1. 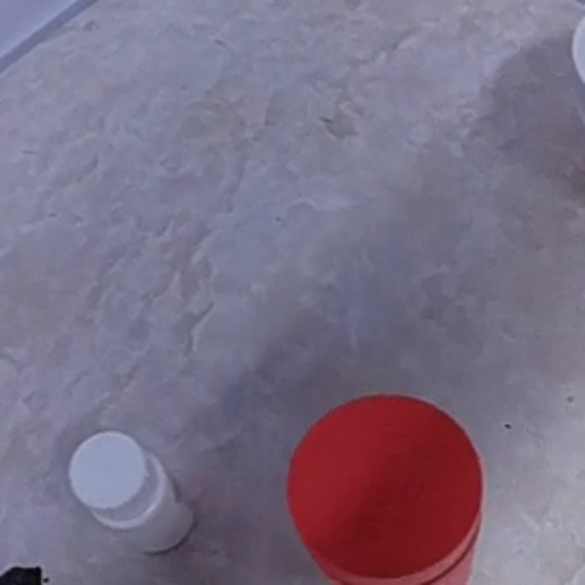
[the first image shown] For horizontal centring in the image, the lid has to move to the left.
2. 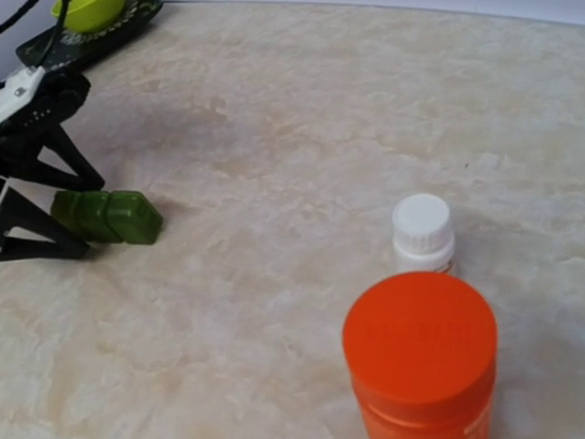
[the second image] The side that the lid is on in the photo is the right.
